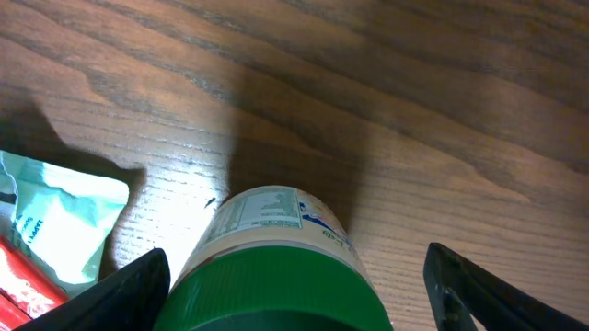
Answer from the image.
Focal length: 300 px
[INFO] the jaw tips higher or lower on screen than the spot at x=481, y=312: higher
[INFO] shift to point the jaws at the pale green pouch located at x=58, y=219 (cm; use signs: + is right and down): [-9, 0]
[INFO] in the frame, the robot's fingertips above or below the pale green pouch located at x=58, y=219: below
